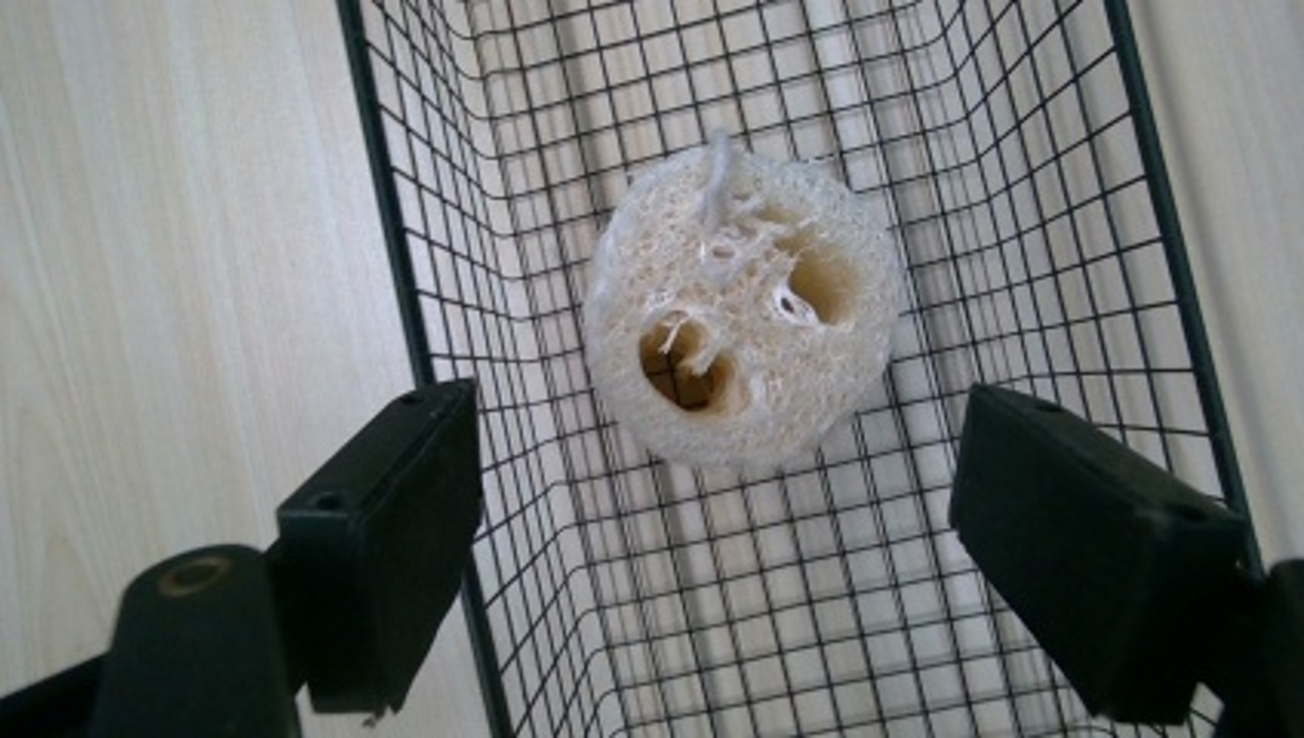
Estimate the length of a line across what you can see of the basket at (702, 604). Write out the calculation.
Real span ≈ 15.4 cm
Edges: (413, 367), (1210, 367)
Span in pixels = 1210 - 413 = 797 px
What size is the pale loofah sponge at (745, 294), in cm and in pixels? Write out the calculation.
Real span ≈ 5.8 cm
Edges: (689, 463), (788, 165)
Span in pixels = √((788 - 689)² + (463 - 165)²) = 314 px
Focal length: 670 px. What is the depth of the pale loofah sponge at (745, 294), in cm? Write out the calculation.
Depth = focal length × real span / span in pixels = 670 × 5.8 / 314 = 12.4 cm
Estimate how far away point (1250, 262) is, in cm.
19.5
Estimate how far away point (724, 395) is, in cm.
13.2
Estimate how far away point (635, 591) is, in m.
0.209
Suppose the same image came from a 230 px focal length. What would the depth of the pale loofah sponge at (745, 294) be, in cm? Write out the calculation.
Depth = focal length × real span / span in pixels = 230 × 5.8 / 314 = 4.2 cm
